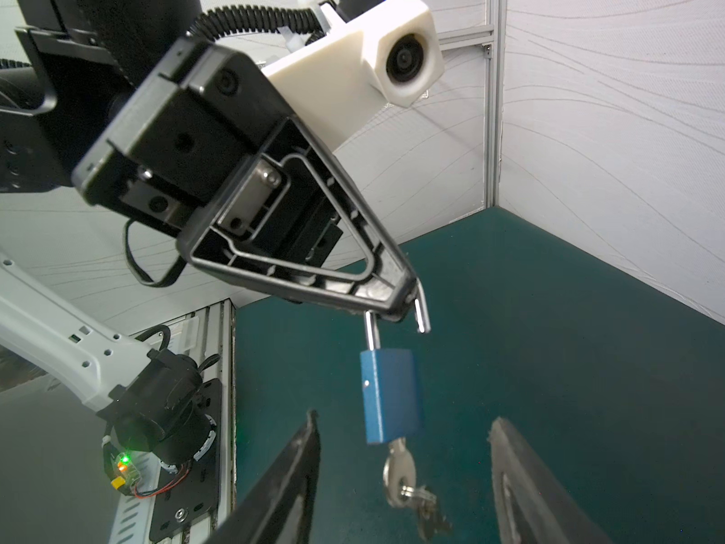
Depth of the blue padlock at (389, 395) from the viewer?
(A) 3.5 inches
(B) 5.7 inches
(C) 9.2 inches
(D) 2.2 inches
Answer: (A)
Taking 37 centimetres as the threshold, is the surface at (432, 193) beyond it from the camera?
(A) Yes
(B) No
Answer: (A)
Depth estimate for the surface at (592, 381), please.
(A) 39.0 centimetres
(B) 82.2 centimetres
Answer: (A)
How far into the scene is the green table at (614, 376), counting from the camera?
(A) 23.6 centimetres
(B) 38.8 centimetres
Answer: (B)
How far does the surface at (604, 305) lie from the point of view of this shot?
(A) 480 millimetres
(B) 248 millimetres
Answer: (A)
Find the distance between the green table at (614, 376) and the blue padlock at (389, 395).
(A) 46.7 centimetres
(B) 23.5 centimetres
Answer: (A)
